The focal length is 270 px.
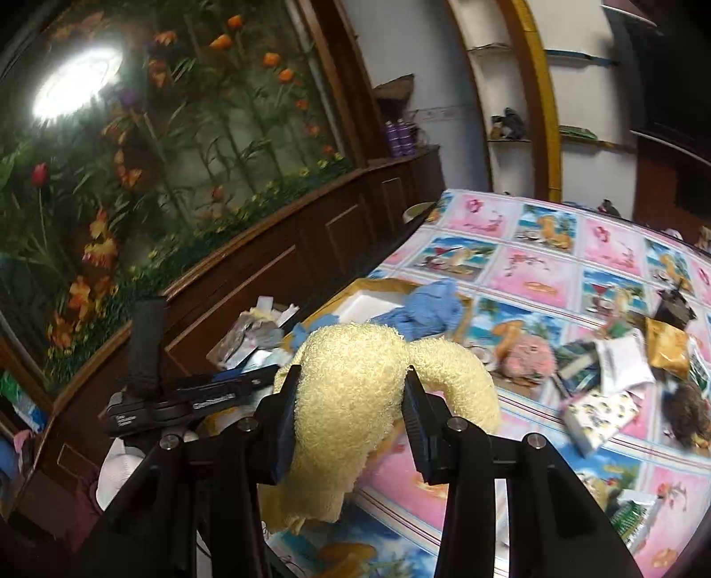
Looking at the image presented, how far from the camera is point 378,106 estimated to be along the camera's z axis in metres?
1.256

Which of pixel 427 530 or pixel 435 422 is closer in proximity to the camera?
pixel 435 422

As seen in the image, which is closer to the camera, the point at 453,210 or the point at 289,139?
the point at 453,210

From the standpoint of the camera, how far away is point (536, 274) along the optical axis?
13.51 inches

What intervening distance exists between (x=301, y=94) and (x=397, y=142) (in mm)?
584

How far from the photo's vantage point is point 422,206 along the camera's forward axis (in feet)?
4.391

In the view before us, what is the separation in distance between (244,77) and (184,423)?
1.227 meters

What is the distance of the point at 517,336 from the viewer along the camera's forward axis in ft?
0.910

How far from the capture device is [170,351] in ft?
2.668

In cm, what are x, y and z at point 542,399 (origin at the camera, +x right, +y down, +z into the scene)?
(18.7, 9.6, 21.0)

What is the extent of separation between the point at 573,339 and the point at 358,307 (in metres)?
0.296

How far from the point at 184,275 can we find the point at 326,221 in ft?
2.185

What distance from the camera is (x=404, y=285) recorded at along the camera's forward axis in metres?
0.351

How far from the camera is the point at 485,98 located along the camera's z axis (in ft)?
3.257

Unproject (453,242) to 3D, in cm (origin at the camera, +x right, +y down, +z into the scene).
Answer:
(18.6, -10.9, 47.3)

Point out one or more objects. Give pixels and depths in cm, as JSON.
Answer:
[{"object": "yellow towel", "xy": [355, 400], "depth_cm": 9.2}]

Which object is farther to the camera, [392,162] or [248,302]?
[392,162]

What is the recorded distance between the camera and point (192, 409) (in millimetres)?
164
